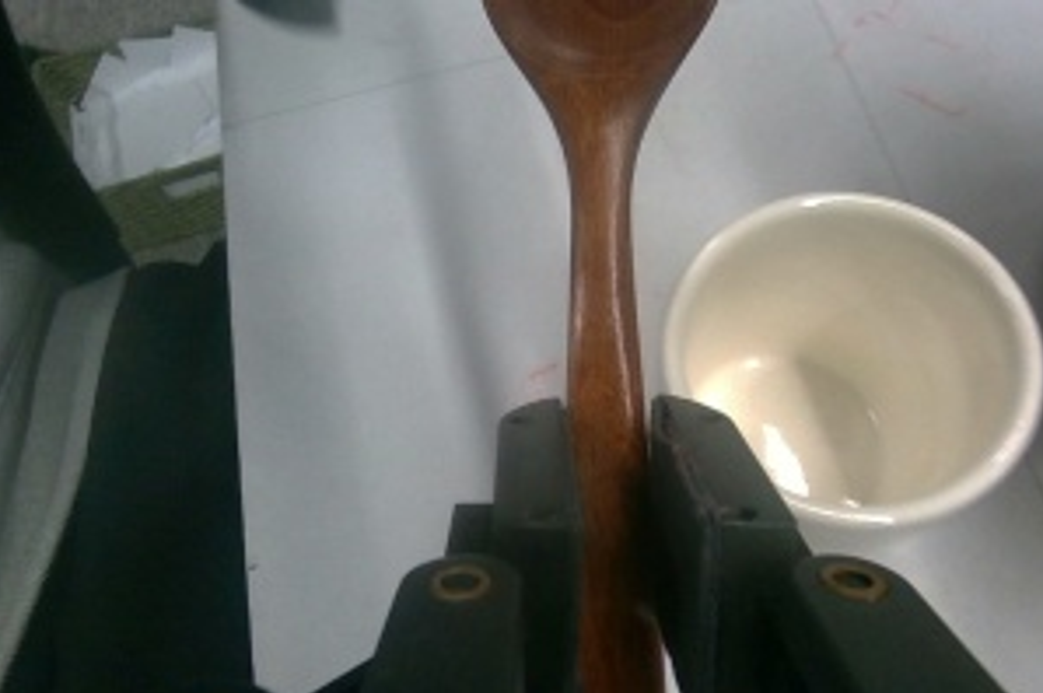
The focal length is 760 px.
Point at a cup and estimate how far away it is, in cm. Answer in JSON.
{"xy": [855, 337], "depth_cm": 16.9}
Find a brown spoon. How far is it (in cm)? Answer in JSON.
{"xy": [596, 50], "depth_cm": 9.8}
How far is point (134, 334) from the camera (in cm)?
32.4
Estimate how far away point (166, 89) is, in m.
1.02
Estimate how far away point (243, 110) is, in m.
0.26
